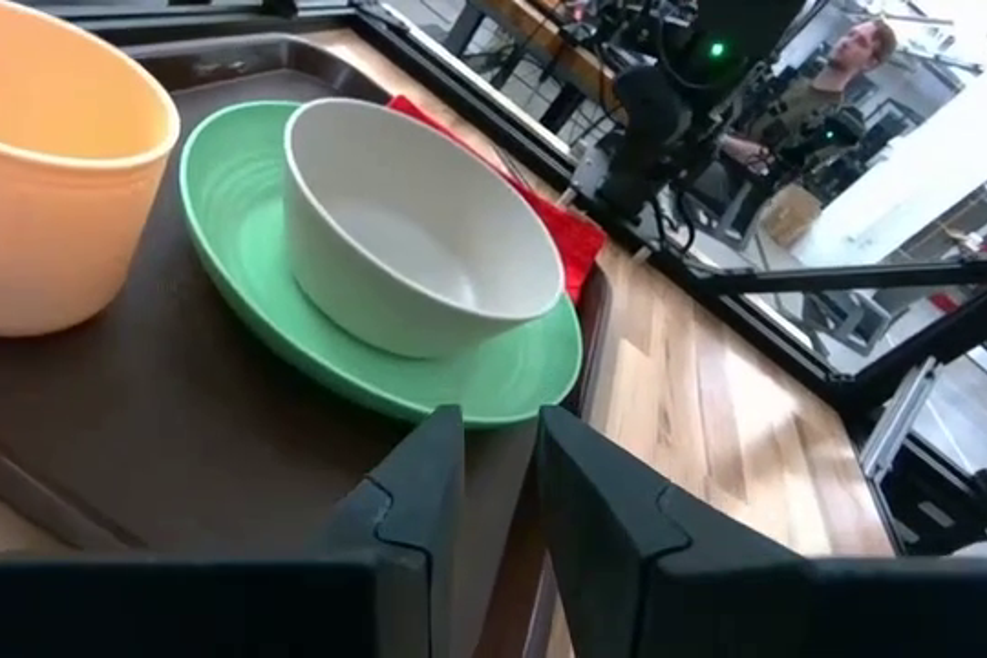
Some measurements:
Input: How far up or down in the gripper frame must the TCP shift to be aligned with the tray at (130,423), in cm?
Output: The up/down offset of the tray at (130,423) from the tool axis, in the gripper's own frame, is 5.6 centimetres down.
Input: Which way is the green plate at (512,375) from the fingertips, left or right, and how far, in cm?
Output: To be in line with the green plate at (512,375), the fingertips should slide 2.4 centimetres right.
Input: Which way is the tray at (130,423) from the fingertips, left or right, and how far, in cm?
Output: To be in line with the tray at (130,423), the fingertips should slide 13.7 centimetres left.
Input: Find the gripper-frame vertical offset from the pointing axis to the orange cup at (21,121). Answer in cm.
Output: In the tool frame, the vertical correction needed to align with the orange cup at (21,121) is 5.6 centimetres up.
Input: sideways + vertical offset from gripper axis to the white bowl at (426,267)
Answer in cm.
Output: The sideways and vertical offset from the gripper's axis to the white bowl at (426,267) is 2.9 centimetres left and 3.7 centimetres down.
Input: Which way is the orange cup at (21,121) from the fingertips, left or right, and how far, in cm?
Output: To be in line with the orange cup at (21,121), the fingertips should slide 18.1 centimetres left.
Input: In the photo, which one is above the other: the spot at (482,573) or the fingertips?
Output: In the photo, the fingertips are above the spot at (482,573).
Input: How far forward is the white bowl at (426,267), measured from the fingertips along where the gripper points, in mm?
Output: Along the gripper's pointing direction, the white bowl at (426,267) lies ahead of the fingertips by 286 millimetres.
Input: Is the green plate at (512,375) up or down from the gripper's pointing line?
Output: In gripper coordinates, the vertical direction toward the green plate at (512,375) is down.
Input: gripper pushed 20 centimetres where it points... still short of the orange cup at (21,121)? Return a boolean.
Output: false
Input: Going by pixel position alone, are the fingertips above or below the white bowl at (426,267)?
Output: In the picture, the fingertips are below the white bowl at (426,267).
